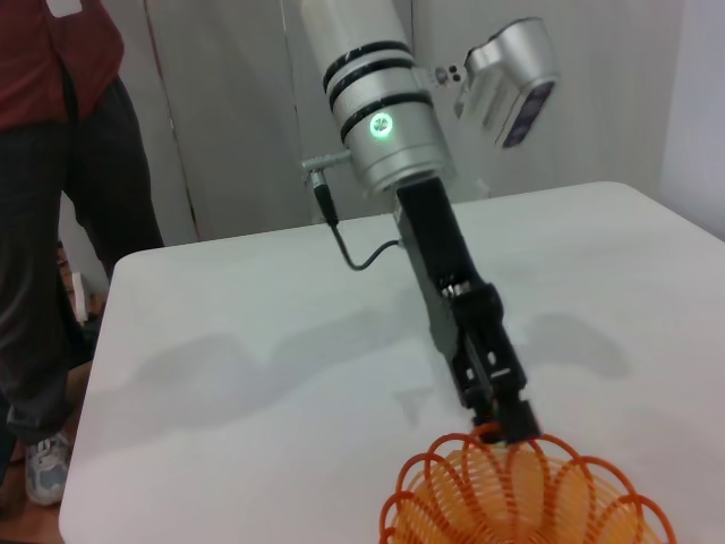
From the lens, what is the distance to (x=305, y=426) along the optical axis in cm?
48.7

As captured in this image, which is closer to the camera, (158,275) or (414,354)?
(414,354)

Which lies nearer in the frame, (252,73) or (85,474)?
(85,474)

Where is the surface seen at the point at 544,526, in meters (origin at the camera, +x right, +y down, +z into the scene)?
(0.091, 0.132, 0.362)

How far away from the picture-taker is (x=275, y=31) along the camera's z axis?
66.75 inches

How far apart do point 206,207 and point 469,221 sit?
1.33 metres

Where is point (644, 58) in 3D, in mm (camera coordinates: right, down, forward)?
(334, -263, 846)

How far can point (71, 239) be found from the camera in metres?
1.83

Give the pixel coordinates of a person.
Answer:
[58, 170]

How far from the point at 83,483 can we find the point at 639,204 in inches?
25.66

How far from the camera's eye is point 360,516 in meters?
0.41

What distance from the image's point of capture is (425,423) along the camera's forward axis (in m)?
0.48

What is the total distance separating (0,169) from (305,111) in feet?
2.99

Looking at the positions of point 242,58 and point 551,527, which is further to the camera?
point 242,58

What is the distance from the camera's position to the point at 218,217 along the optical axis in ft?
6.54

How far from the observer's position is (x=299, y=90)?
1778 mm

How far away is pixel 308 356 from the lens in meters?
0.56

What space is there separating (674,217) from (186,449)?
58.6 cm
